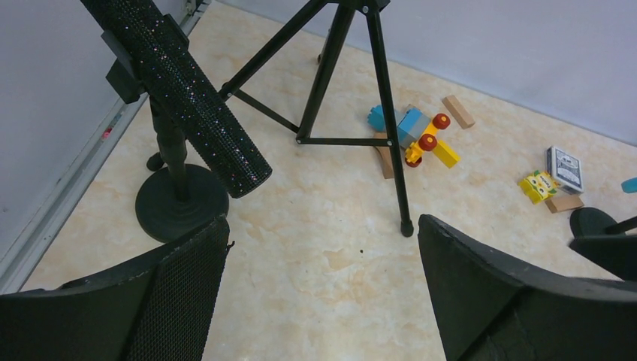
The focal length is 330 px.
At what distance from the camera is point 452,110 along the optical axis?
65.2cm

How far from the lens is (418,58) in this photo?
70.9 cm

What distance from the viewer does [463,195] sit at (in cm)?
54.9

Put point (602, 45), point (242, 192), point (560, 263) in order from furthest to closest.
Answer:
point (602, 45) > point (560, 263) > point (242, 192)

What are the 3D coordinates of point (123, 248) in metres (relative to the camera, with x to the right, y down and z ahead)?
(-0.230, 0.078, 0.370)

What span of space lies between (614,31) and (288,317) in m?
0.771

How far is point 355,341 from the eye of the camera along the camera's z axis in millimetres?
385

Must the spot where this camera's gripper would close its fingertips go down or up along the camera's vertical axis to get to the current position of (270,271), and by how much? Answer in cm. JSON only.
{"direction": "down", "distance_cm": 9.3}

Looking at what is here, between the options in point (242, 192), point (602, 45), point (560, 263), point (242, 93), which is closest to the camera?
point (242, 192)

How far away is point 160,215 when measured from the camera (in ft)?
1.250

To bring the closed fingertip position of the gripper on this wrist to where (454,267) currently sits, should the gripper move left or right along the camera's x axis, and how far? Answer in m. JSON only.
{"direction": "right", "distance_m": 0.043}

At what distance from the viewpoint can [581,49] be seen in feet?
2.106

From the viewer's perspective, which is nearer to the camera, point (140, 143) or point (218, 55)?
point (140, 143)

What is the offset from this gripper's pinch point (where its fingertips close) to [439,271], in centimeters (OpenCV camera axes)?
(4.3, 1.4, -2.9)

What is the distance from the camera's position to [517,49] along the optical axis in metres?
0.661

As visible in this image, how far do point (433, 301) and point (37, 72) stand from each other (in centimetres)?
44.6

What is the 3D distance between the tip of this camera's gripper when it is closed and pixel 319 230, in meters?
0.302

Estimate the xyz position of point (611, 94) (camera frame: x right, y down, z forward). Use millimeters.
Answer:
(638, -191, 712)

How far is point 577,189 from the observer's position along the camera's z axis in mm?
609

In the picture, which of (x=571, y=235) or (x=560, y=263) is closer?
(x=560, y=263)

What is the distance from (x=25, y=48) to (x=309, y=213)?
14.13 inches

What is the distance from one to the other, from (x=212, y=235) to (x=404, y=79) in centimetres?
63.0

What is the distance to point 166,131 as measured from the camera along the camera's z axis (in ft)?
0.921

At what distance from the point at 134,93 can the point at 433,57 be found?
628 mm

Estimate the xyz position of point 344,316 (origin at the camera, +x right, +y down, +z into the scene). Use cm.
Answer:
(2.5, 16.6, 39.7)

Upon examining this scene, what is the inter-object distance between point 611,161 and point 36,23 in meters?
1.027

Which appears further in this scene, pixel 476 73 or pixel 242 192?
pixel 476 73
